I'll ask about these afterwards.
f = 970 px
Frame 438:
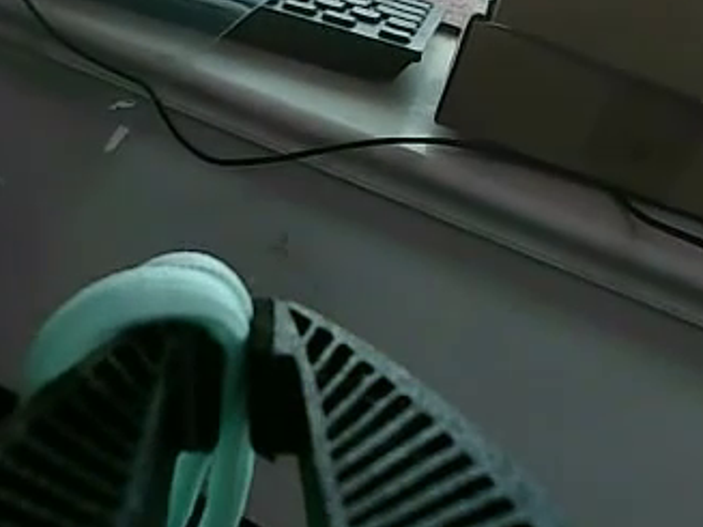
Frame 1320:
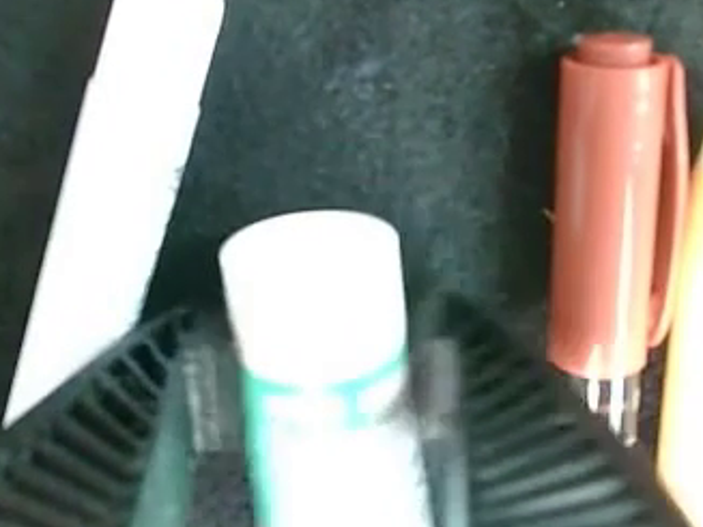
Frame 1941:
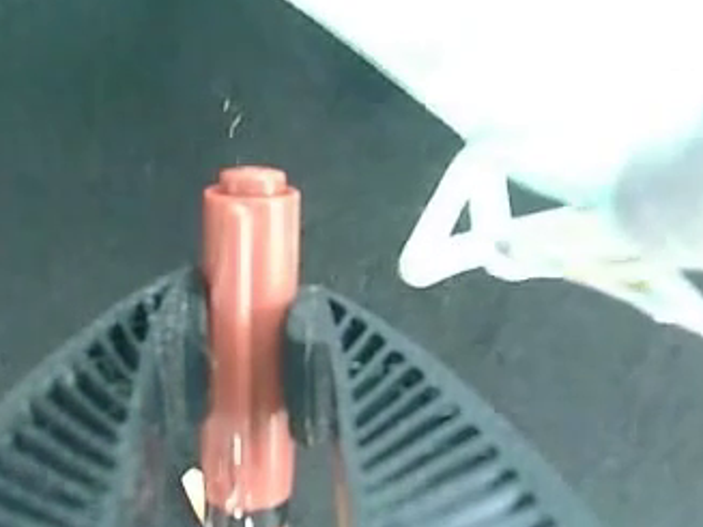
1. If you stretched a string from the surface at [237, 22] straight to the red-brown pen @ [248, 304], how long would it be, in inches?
Looks like 5.5 inches.
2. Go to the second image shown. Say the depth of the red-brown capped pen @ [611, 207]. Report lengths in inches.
The depth is 4.7 inches.
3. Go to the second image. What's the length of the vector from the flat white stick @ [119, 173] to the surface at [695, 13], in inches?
I get 2.9 inches.
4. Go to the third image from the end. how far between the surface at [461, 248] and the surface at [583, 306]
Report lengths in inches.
It's about 2.1 inches.
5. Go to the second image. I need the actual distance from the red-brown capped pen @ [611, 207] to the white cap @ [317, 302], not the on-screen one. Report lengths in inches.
About 1.5 inches, straight-line.
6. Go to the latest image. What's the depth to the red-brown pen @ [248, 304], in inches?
It's 5.3 inches away.
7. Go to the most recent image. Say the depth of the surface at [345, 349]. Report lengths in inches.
Approximately 4.9 inches.
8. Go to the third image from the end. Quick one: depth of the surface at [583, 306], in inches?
Maybe 15.8 inches.
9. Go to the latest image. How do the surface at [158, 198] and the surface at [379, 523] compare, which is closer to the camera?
I'd say the surface at [379, 523].
